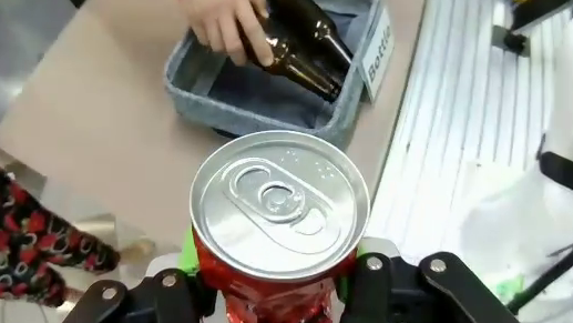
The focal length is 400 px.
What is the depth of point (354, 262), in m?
0.11
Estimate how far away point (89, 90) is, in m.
0.61
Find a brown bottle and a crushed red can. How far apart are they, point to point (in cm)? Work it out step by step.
Brown bottle: pixel (295, 10), depth ≈ 54.9 cm
Crushed red can: pixel (280, 202), depth ≈ 11.2 cm
Offset in the image plane ≈ 18.2 cm
Depth offset = 54.9 − 11.2 = 43.7 cm
Distance = √(offset in the image plane² + depth offset²) = √(18.2² + 43.7²) = 47.3 cm
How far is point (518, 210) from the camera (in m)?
0.39
